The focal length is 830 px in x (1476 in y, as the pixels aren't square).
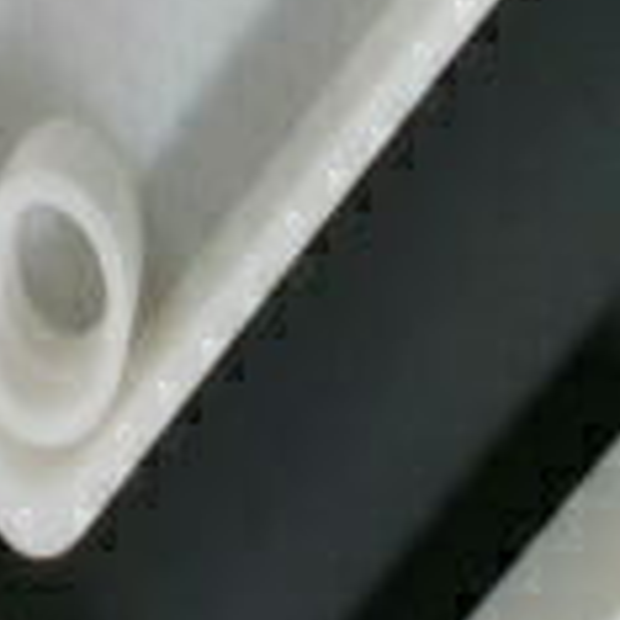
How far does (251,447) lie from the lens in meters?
0.206

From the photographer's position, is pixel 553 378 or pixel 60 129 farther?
pixel 553 378

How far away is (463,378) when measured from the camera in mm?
207

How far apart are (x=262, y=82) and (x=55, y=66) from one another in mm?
46

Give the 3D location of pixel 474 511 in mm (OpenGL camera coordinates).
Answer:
(41, -28, -214)

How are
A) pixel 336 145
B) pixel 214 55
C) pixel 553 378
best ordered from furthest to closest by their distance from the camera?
pixel 553 378, pixel 214 55, pixel 336 145

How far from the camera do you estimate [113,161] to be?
7.23 inches

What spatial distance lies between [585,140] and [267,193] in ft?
0.247

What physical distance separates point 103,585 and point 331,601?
0.188 ft

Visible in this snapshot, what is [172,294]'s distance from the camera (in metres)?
0.194

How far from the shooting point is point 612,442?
0.213 meters

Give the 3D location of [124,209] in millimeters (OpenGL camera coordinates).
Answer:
(-40, 12, -179)

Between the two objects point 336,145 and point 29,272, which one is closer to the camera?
point 336,145

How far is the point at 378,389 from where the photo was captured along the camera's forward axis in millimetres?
206

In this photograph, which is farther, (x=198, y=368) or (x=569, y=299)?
(x=569, y=299)

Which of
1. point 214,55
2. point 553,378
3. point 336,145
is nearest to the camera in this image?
point 336,145

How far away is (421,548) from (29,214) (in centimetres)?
10.6

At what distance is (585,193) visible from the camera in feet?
0.653

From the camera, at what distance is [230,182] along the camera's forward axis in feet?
0.627

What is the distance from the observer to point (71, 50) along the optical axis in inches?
7.20

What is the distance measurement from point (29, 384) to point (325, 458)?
2.80 inches

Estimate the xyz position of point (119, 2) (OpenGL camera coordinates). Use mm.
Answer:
(-42, 38, -181)

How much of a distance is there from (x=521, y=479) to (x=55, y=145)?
121 millimetres
